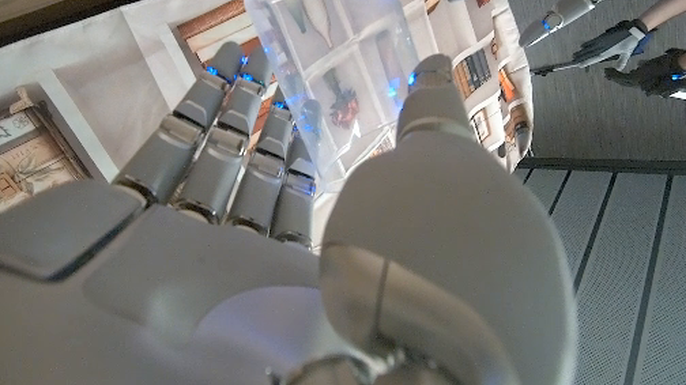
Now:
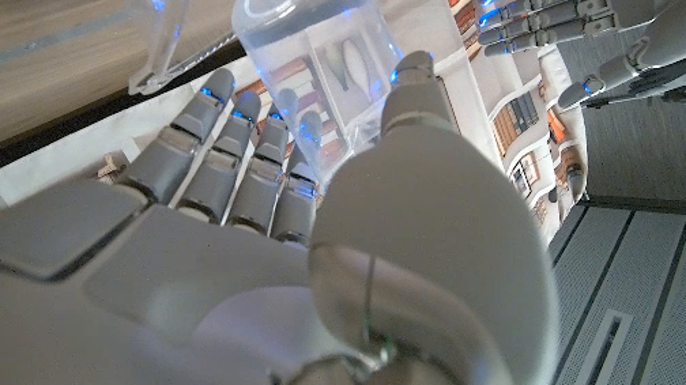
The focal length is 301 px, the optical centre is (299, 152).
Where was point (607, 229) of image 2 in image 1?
[547, 188]
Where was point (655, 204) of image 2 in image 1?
[587, 164]
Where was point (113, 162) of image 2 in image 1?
[29, 97]
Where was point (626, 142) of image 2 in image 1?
[566, 107]
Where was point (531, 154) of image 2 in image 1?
[483, 110]
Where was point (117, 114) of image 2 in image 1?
[30, 39]
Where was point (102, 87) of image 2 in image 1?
[4, 1]
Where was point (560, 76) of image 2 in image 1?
[511, 36]
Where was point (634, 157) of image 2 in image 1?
[572, 120]
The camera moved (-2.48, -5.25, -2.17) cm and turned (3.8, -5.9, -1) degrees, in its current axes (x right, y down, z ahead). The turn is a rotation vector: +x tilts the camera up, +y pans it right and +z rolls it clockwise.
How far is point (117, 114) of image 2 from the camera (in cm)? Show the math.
In image 1: (30, 39)
Lens distortion: small, but non-square pixels can throw off triangulation
Depth by eye ≈ 40.1 cm
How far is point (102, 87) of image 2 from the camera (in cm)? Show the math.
In image 1: (4, 1)
Lens distortion: small, but non-square pixels can throw off triangulation
Depth by eye ≈ 36.7 cm
